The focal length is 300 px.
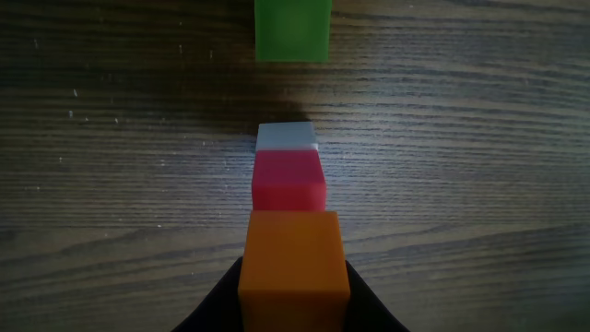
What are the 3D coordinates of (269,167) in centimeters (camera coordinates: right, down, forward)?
(-0.7, 0.0, 11.0)

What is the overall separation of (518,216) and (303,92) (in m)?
0.153

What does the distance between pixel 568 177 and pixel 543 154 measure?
0.085 ft

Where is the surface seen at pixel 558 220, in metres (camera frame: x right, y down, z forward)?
(0.167, 0.033, 0.182)

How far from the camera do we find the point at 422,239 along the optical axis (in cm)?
18.6

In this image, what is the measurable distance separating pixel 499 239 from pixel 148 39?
8.92 inches

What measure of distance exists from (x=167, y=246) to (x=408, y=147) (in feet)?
0.487

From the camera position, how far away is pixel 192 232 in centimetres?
17.5

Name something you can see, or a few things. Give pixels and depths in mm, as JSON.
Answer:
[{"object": "orange cube", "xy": [294, 268], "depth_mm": 76}, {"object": "green cube", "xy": [292, 30], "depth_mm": 101}, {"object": "greyish-white cube", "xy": [286, 137], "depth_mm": 131}, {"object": "red cube", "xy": [287, 180], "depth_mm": 103}]

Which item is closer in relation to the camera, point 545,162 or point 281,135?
point 281,135

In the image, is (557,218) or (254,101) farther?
(557,218)

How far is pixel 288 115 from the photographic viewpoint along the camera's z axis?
144 millimetres

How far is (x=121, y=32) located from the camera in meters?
0.123

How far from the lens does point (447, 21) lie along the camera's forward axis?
126 mm

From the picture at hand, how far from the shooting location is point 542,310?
22.5 cm

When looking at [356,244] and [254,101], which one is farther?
[356,244]

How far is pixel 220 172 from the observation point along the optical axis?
15.7cm

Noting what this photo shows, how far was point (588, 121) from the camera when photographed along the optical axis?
152 mm
